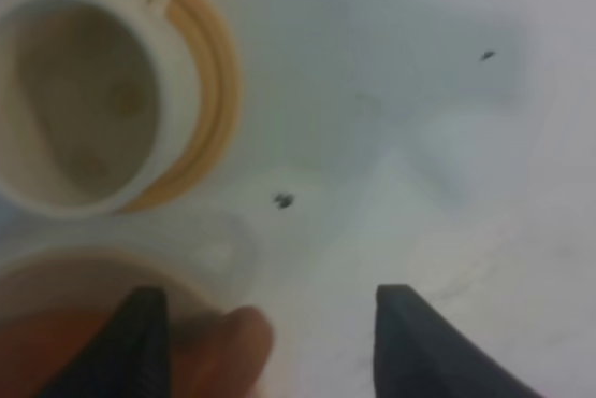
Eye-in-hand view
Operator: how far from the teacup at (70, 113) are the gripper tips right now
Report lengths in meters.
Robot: approx. 0.109 meters
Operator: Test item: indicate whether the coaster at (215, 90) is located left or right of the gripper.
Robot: left
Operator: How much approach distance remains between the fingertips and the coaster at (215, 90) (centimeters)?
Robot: approx. 9.0 centimeters
